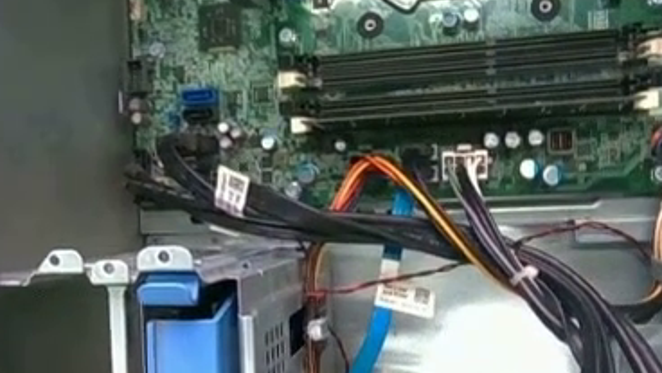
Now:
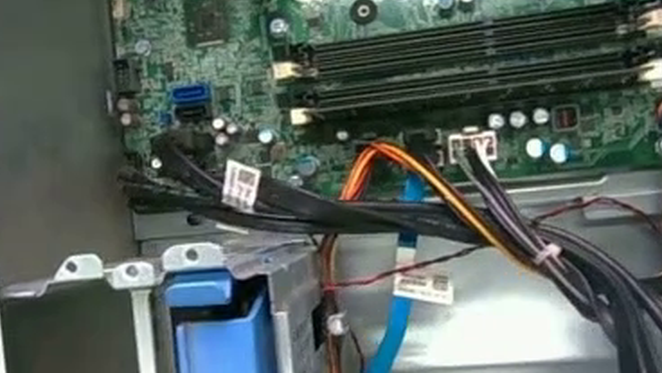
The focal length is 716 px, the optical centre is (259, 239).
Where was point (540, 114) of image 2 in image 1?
[535, 136]
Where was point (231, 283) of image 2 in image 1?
[198, 286]
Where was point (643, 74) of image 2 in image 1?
[638, 102]
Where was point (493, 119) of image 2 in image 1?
[489, 138]
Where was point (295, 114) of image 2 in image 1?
[295, 123]
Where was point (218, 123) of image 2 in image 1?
[223, 127]
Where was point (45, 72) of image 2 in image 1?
[54, 73]
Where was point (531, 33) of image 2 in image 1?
[533, 55]
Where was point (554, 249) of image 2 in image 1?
[531, 271]
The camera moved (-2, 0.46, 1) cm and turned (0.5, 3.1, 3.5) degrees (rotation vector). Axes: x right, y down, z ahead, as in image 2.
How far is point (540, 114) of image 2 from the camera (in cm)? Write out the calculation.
Same point in image 1: (535, 136)
Lens distortion: small
Without the rotation = (535, 136) rotated by (-0.5, -3.1, -3.5) degrees = (485, 129)
Parallax in x = 485 - 540 = -55 px
Pixels from centre = 485 - 259 = 226 px
Depth = (focal length * move right - pixels from centre * move ahead) / parallax = (716 * (-2) - 226 * 1) / (-55) = (-1432 - 226) / (-55) = -1658 / (-55) = 30.1 cm
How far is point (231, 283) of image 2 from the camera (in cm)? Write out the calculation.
Same point in image 1: (198, 286)
Lens distortion: small
Without the rotation = (198, 286) rotated by (-0.5, -3.1, -3.5) degrees = (162, 297)
Parallax in x = 162 - 231 = -69 px
Pixels from centre = 162 - 259 = -97 px
Depth = (focal length * move right - pixels from centre * move ahead) / parallax = (716 * (-2) - (-97) * 1) / (-69) = (-1432 - (-97)) / (-69) = -1335 / (-69) = 19.3 cm
